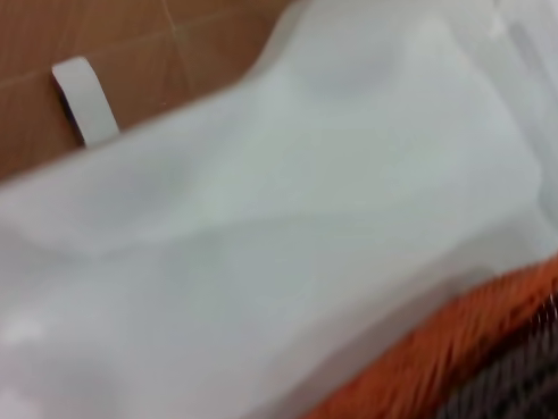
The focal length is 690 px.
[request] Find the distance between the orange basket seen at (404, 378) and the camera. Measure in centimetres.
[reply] Approximately 28.7 cm
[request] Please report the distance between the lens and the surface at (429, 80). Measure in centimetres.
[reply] Approximately 37.9 cm
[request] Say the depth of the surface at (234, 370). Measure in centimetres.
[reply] Approximately 28.9 cm
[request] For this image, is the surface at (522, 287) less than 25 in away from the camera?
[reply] Yes
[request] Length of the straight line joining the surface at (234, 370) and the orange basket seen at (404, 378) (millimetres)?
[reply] Approximately 72 mm
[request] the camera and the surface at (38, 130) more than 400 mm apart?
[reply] Yes
